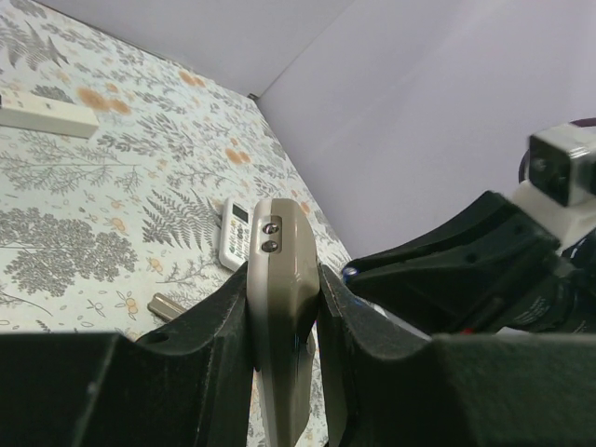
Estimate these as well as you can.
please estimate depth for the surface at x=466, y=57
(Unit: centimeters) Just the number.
75.0
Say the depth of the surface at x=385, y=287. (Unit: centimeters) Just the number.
24.3
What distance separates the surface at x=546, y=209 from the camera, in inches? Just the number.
9.3
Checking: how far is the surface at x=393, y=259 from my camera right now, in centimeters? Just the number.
24.9
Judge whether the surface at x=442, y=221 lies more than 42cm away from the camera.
yes
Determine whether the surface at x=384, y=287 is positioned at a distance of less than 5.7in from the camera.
no
